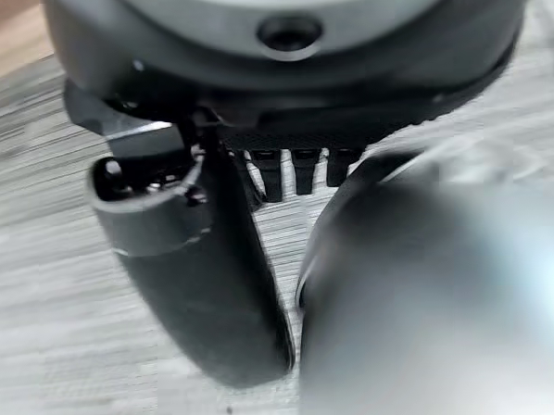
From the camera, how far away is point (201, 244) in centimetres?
6.4

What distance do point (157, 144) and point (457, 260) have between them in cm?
8.4

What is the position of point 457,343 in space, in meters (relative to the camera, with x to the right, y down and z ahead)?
(0.043, 0.032, 0.066)

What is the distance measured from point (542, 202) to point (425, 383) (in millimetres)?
70

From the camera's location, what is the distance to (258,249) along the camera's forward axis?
8.0 cm

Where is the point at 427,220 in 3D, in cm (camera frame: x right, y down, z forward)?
(4.8, 0.4, 9.0)

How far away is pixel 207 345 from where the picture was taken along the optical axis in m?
0.082

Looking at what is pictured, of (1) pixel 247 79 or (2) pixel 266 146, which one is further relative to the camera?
(2) pixel 266 146

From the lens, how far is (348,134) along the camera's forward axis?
0.226ft

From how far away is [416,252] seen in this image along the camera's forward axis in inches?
3.30

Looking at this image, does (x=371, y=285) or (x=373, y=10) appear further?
(x=371, y=285)

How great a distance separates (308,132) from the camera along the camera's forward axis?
0.220 ft

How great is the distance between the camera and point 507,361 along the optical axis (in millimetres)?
62

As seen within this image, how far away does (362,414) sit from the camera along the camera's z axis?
61 millimetres

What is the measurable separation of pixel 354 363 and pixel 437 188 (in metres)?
0.066

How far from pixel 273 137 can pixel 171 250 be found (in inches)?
1.40

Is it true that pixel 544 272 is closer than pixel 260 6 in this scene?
No

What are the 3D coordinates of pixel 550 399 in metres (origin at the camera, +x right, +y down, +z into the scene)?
(0.058, 0.040, 0.056)

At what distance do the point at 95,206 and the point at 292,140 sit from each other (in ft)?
0.153

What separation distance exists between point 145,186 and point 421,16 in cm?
6.1

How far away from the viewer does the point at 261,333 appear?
8.6 centimetres
